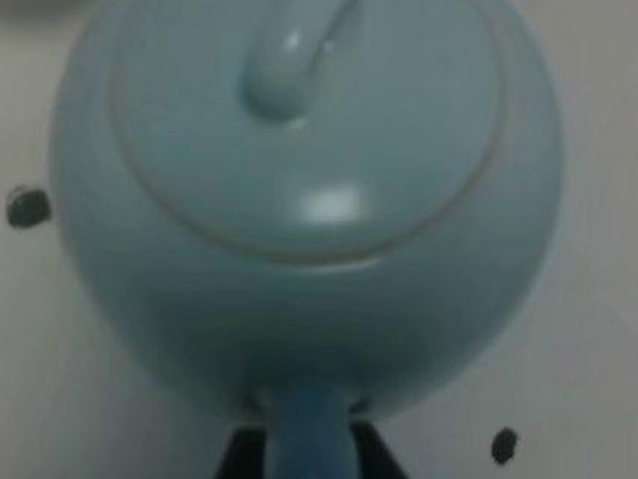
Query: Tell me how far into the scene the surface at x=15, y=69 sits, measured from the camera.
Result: Looks like 9.1 in.
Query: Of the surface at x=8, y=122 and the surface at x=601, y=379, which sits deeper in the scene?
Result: Farther: the surface at x=601, y=379
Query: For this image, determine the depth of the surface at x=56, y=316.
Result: About 9.2 in from the camera.
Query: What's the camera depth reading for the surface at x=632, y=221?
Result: Around 12.3 in.
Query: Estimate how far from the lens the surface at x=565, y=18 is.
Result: That's 11.9 in.
